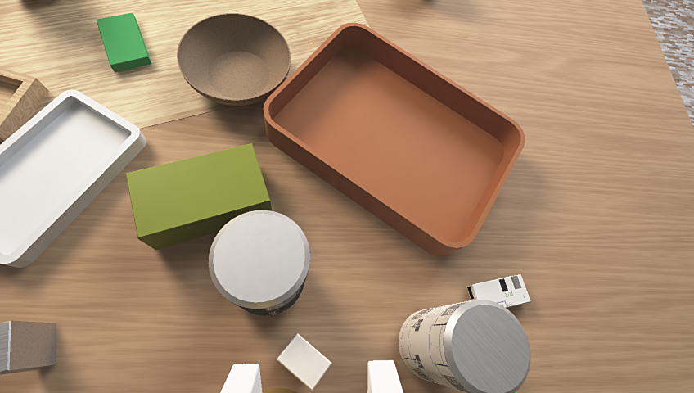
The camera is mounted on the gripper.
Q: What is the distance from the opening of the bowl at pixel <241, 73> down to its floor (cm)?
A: 3 centimetres.
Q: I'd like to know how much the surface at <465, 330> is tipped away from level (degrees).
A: 0°.
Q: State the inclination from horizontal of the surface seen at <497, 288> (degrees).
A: 0°.
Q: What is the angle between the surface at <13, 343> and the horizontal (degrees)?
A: 88°.
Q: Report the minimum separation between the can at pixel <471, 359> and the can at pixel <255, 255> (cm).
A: 11 centimetres.
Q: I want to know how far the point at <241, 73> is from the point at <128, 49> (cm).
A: 13 centimetres.
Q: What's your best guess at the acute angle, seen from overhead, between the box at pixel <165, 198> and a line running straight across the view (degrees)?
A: 20°.
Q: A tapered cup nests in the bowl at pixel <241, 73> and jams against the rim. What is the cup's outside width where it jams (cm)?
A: 12 centimetres.
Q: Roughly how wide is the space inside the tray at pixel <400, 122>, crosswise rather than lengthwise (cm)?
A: 18 centimetres.
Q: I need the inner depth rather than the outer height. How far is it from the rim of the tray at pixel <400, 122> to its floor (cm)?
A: 4 centimetres.
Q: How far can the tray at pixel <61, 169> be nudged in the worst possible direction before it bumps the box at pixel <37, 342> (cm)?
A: 6 centimetres.
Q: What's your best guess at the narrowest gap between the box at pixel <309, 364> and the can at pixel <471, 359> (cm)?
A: 8 centimetres.
